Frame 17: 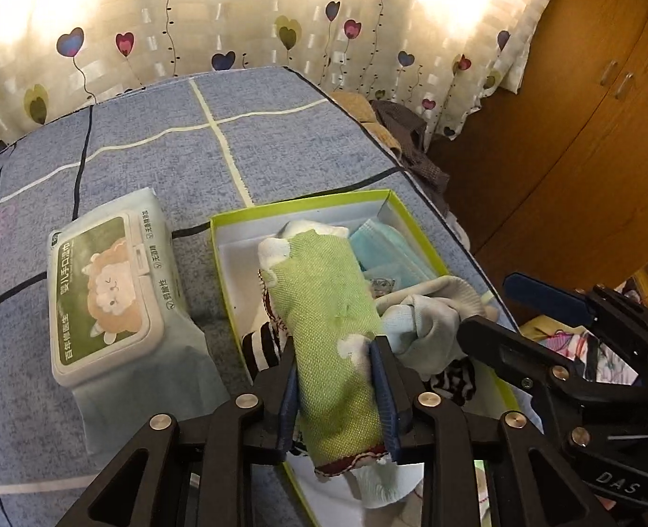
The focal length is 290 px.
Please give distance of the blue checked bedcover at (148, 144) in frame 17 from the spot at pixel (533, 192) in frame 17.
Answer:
93.3 cm
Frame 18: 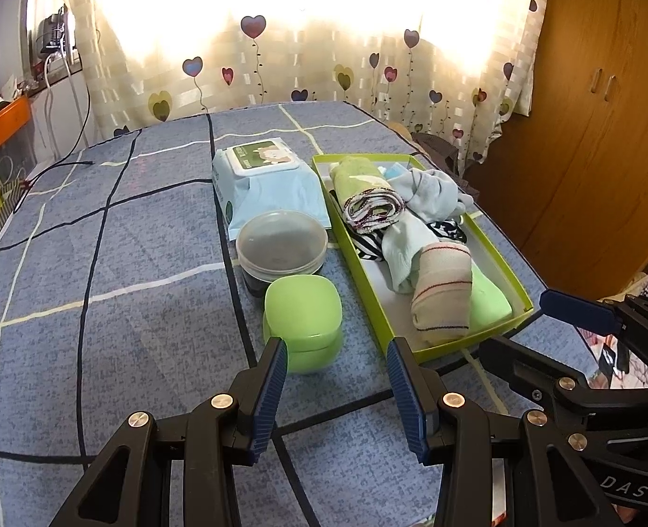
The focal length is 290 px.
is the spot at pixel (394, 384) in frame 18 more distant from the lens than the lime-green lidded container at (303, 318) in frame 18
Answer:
Nope
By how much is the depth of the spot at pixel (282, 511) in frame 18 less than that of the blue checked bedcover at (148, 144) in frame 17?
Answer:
12.7 cm
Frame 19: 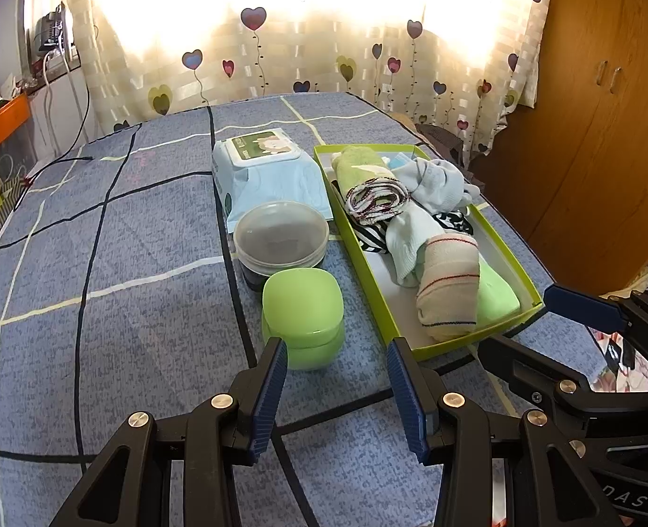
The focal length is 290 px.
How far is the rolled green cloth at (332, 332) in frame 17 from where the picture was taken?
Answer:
10.6 cm
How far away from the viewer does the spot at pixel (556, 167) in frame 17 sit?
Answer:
59.4 cm
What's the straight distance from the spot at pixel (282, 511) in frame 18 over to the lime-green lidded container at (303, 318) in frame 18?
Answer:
13.0 cm
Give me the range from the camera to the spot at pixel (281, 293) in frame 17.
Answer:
12.1 cm
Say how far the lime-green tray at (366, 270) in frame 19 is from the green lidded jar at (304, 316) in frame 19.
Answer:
8.4 cm
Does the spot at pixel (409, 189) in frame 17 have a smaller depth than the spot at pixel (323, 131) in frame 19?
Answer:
Yep
